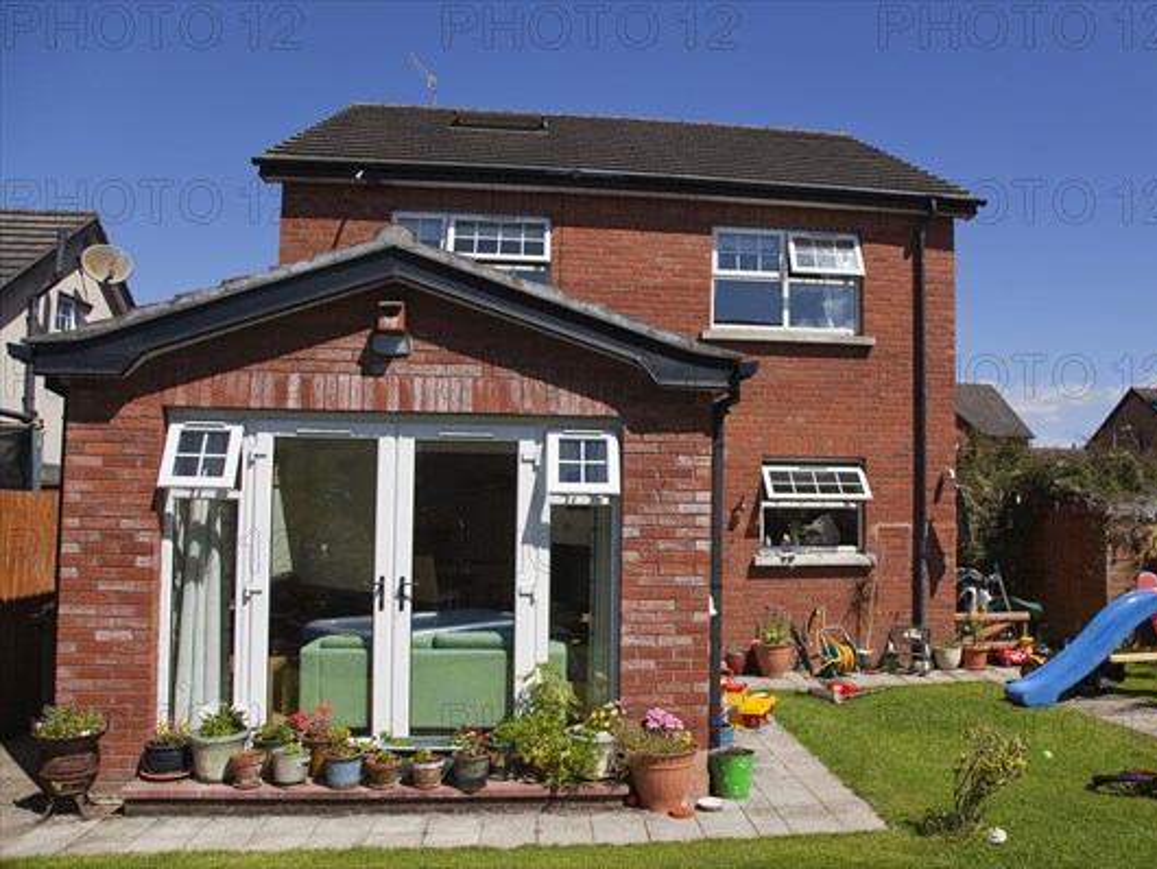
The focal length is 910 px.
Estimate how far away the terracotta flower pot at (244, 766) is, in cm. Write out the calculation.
Edge pixels: (247, 749), (247, 790)
Actual size ≈ 27.7 cm
Apparent size = 790 − 749 = 41 px
Distance from the camera = focal length × actual size ÷ apparent size = 910 × 27.7 ÷ 41 = 614.8 cm
